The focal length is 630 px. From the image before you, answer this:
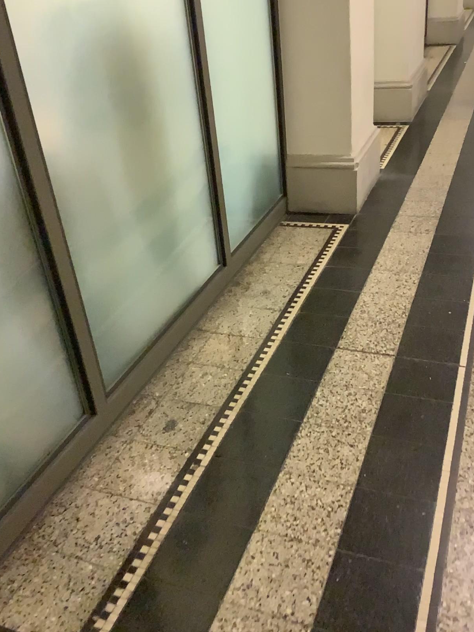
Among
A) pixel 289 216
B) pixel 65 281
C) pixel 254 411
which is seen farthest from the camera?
pixel 289 216

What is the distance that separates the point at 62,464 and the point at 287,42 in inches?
86.1

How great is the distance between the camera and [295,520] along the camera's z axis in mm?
1553

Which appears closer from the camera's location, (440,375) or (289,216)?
(440,375)

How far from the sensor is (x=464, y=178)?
3.47 m

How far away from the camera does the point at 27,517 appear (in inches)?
63.2

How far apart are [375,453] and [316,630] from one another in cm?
54

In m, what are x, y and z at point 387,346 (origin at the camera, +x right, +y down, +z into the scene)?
(0.51, 0.10, 2.14)

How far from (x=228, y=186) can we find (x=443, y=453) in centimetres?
143

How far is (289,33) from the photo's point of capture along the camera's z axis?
2.90m

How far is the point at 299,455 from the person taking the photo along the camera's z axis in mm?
1742

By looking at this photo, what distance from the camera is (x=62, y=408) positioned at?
5.73ft

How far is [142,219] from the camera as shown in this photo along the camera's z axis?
6.62 ft

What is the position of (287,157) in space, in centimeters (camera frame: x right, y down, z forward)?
(26, -81, 320)

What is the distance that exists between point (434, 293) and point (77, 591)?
1.65 meters

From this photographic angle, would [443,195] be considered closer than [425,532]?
No

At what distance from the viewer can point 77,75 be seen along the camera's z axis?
5.39ft

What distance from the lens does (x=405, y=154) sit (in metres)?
3.92

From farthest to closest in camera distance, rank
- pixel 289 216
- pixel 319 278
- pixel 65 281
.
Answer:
pixel 289 216
pixel 319 278
pixel 65 281

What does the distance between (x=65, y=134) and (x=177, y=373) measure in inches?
34.7

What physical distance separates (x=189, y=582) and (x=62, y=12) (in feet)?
4.60

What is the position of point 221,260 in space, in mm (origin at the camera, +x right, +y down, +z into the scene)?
(-64, -236, 2684)

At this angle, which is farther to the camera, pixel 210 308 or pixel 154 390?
pixel 210 308
